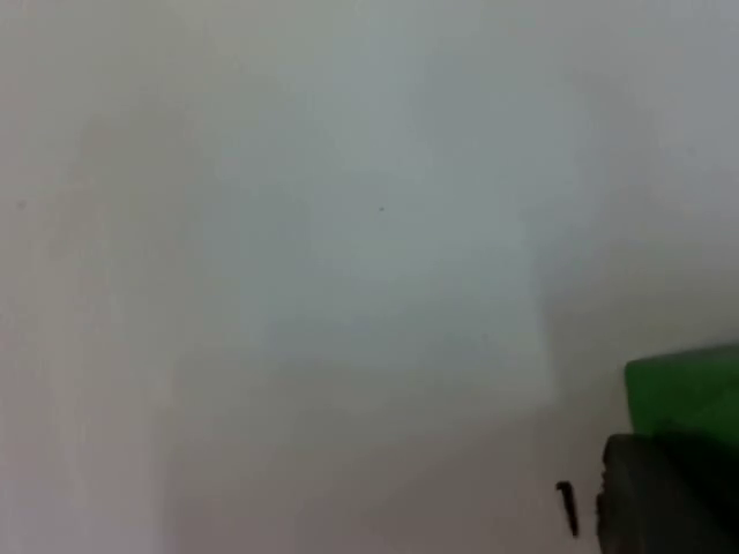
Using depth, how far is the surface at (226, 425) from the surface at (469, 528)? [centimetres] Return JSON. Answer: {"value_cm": 4.7}
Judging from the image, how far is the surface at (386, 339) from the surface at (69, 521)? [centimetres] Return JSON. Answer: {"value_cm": 5.9}
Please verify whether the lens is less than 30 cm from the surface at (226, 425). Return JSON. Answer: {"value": true}
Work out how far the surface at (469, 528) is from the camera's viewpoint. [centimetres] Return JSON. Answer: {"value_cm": 12.9}
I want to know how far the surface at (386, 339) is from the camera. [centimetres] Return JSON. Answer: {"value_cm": 12.9}
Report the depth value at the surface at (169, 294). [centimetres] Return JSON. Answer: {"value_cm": 12.0}
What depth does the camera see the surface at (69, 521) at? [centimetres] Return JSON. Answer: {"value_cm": 11.2}
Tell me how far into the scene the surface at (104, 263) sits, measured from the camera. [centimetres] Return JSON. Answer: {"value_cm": 11.8}
